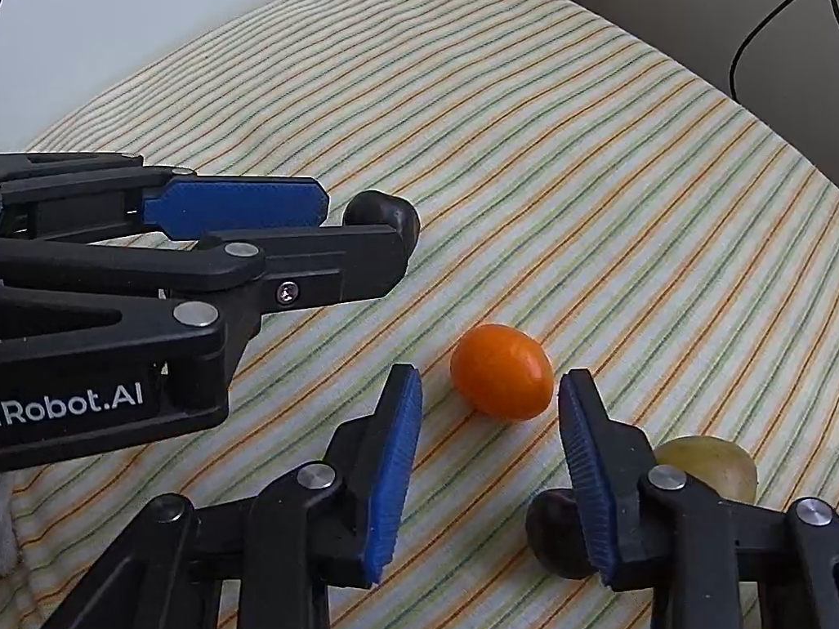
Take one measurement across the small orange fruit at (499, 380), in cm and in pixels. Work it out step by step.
Physical size ~ 2.4 cm
Opposite edges: (488, 416), (517, 330)
Size in the image = sqrt((517 - 488)**2 + (416 - 330)**2) = 91 px
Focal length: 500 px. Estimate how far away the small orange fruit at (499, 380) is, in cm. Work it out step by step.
Depth = focal length * physical size / size in the image = 500 * 2.4 / 91 = 13.2 cm
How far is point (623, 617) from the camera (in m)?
0.10
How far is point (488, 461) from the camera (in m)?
0.13
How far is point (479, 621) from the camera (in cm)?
10.1
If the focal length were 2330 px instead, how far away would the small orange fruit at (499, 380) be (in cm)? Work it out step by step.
Depth = focal length * physical size / size in the image = 2330 * 2.4 / 91 = 61.5 cm
